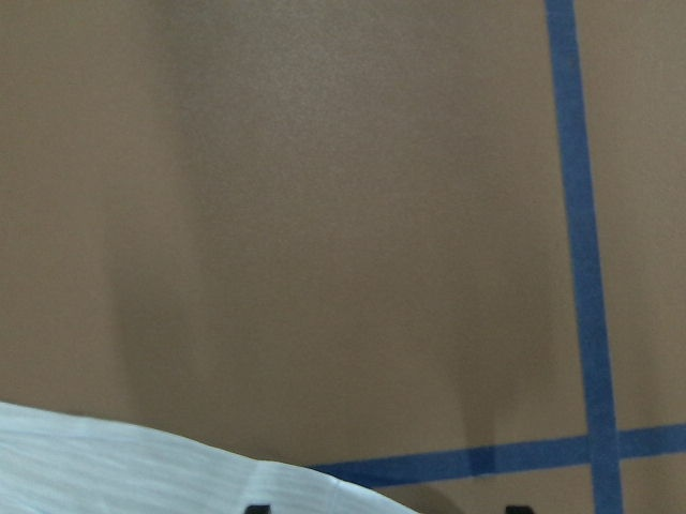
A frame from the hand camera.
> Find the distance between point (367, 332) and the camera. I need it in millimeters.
168
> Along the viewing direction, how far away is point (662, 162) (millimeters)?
171
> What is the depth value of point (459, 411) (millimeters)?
168
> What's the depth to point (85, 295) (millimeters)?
166
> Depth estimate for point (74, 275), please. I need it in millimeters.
166
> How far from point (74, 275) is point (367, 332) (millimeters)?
100
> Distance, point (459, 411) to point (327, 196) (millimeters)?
86
